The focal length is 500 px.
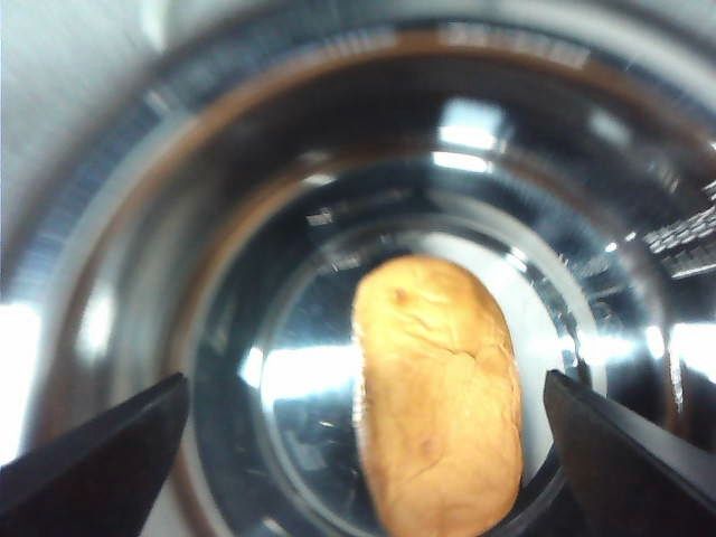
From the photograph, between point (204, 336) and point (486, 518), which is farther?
point (204, 336)

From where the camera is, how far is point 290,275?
0.691 feet

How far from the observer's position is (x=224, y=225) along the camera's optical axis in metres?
0.185

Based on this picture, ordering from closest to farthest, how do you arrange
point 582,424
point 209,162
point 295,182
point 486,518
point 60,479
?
point 60,479, point 582,424, point 486,518, point 209,162, point 295,182

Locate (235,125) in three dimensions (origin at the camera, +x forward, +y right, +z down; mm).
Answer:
(160, -42, -45)

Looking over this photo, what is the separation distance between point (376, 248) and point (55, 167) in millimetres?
121

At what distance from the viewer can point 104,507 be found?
81mm

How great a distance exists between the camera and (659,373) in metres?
0.175

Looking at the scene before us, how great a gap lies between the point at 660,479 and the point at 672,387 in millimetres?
114

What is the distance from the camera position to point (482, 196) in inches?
7.90

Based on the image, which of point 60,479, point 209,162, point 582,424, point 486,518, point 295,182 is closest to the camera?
point 60,479

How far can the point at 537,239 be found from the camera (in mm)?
203

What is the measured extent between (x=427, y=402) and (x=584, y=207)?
0.312 feet

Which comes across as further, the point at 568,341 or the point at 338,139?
the point at 568,341

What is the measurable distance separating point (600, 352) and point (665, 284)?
41 mm

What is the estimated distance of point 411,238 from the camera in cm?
22.2

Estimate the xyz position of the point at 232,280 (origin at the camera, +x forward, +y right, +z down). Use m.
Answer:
(0.198, -0.053, 0.005)

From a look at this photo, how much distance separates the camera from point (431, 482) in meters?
0.135

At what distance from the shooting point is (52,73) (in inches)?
10.32

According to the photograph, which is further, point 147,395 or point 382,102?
point 382,102

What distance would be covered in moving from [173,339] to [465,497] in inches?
4.43

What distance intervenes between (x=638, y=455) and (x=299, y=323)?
0.151 metres

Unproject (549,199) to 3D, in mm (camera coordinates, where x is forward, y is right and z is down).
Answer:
(188, 68, -25)
